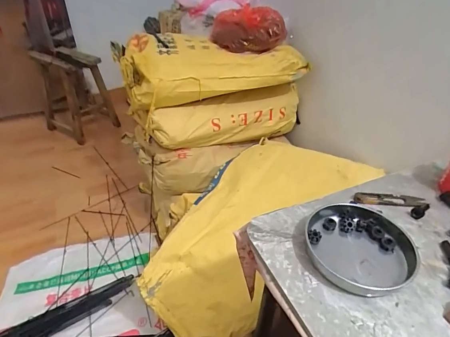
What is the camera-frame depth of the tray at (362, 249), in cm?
42.0
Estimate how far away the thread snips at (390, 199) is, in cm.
50.3
